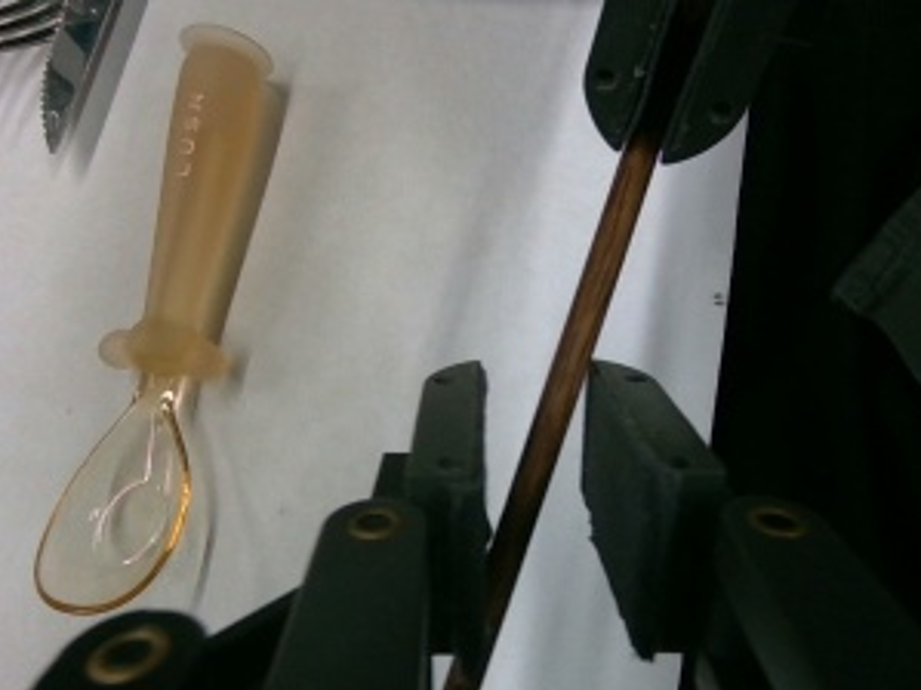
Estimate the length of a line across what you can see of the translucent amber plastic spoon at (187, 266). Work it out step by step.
Real size ~ 13.3 cm
Edges: (91, 612), (251, 42)
Apparent size = sqrt((251 - 91)**2 + (612 - 42)**2) = 592 px
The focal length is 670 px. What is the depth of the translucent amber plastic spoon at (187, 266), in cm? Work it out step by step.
Depth = focal length * real size / apparent size = 670 * 13.3 / 592 = 15.1 cm
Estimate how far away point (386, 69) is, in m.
0.166
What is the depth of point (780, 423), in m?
0.192
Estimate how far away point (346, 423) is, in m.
0.148
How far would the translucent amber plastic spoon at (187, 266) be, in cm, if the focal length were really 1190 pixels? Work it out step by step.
Depth = focal length * real size / apparent size = 1190 * 13.3 / 592 = 26.7 cm
